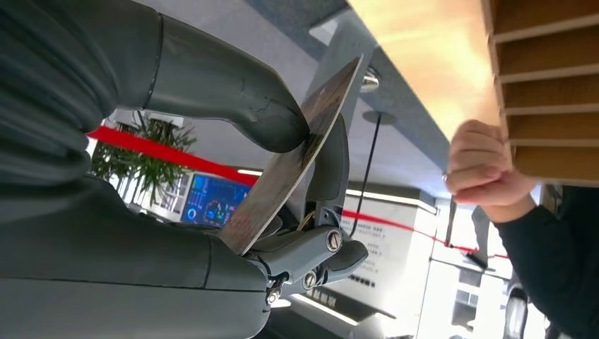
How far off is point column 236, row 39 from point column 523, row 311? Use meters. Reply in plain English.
Roughly 2.4m.
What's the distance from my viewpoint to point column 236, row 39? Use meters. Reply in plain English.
Its depth is about 2.0m.
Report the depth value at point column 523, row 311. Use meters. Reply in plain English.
About 1.6m.
